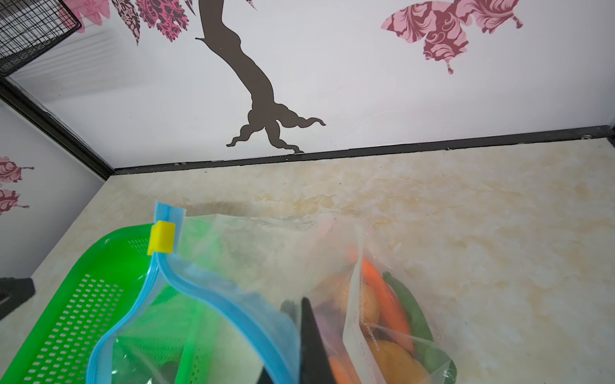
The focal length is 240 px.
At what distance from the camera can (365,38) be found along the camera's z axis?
1.228 feet

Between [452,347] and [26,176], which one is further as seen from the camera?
[26,176]

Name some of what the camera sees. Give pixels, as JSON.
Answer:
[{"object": "zipper", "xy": [203, 291]}]

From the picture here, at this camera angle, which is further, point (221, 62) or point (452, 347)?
point (221, 62)

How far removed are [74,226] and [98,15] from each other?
487 millimetres

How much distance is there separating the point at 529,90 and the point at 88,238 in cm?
93.5

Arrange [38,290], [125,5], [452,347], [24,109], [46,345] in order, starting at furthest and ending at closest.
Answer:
[24,109] → [38,290] → [125,5] → [46,345] → [452,347]

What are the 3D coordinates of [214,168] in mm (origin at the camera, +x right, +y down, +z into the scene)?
(-234, -57, 579)

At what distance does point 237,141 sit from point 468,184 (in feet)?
1.557

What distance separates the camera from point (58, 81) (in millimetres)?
499

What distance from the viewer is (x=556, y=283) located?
299 millimetres

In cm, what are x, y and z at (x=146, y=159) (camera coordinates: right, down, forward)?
(-46.7, -9.0, 66.0)

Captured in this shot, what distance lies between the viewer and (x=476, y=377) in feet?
0.891

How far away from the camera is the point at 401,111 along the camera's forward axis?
45.6 cm

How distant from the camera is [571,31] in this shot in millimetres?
338

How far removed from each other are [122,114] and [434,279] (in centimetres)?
71.8

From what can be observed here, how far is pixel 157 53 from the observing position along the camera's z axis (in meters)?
0.428

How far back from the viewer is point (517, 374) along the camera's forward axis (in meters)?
0.266
